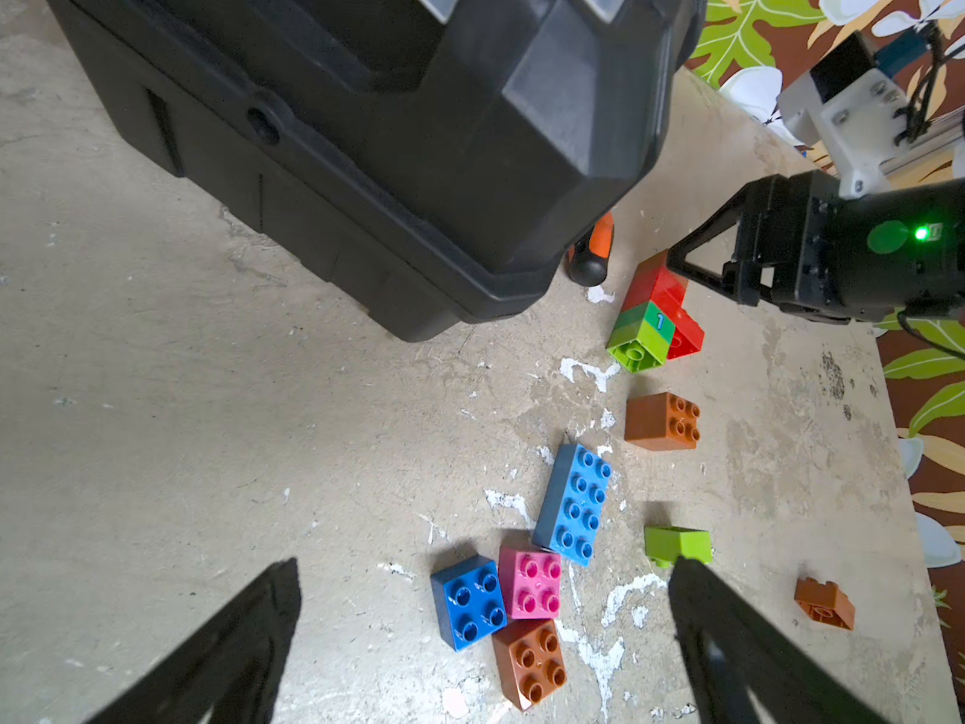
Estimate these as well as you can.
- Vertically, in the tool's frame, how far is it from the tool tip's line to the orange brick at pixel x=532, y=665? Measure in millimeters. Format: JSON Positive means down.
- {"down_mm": 145}
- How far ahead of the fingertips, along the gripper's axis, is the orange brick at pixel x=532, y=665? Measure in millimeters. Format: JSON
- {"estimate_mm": 60}
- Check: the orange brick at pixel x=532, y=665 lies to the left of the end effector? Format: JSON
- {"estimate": false}
